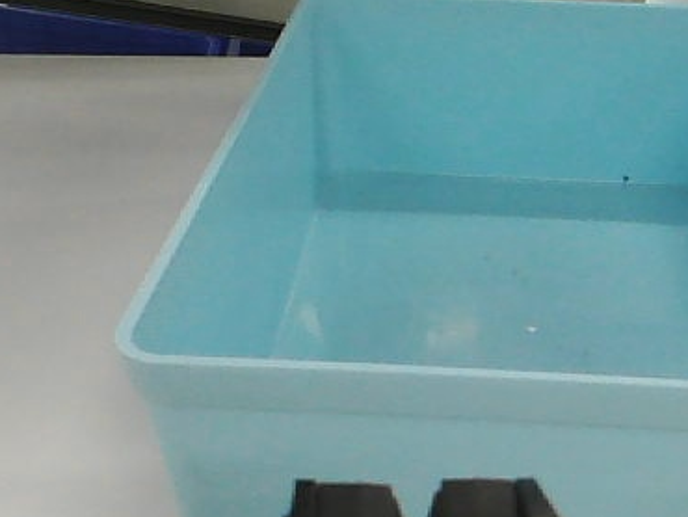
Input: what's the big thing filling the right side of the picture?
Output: it's an open light blue plastic bin.
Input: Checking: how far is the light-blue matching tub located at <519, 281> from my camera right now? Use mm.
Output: 451
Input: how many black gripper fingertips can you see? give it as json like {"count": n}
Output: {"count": 2}
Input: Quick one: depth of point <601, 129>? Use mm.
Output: 513
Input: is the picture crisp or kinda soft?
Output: kinda soft and grainy
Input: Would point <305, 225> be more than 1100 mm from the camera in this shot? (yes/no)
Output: no
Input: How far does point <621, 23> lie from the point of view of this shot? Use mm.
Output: 479
